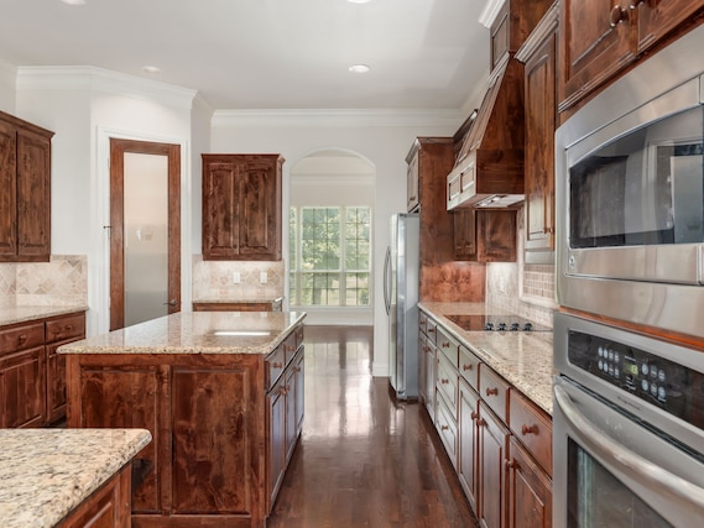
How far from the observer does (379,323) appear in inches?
220

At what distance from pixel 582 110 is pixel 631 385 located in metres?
0.56

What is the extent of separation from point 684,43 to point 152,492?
253 cm

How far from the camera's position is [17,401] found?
3.46 m

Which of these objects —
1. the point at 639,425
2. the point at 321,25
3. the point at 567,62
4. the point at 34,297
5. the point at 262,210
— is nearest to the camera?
the point at 639,425

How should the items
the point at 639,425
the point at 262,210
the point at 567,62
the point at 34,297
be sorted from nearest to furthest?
the point at 639,425 < the point at 567,62 < the point at 34,297 < the point at 262,210

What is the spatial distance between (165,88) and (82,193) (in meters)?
1.28

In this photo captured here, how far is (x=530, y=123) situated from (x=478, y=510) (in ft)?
5.98

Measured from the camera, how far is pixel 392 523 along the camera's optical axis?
8.11ft

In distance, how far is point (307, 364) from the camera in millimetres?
6222

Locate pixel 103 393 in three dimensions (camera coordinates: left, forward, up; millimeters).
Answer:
(1157, 2272, -605)

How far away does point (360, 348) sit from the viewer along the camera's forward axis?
722 cm

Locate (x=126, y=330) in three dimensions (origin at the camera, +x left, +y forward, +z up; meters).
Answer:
(1.26, 2.72, -0.37)

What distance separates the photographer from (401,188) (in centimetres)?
554

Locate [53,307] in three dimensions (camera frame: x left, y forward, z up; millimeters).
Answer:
(2542, 4167, -369)

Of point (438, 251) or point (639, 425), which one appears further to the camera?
point (438, 251)

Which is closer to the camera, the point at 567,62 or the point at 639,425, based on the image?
the point at 639,425

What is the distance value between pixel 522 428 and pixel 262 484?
4.17 ft

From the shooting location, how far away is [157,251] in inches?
187

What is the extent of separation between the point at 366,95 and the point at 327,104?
521 millimetres

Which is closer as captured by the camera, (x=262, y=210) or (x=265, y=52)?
(x=265, y=52)

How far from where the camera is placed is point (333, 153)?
28.3 feet

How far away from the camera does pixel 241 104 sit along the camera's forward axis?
526 cm
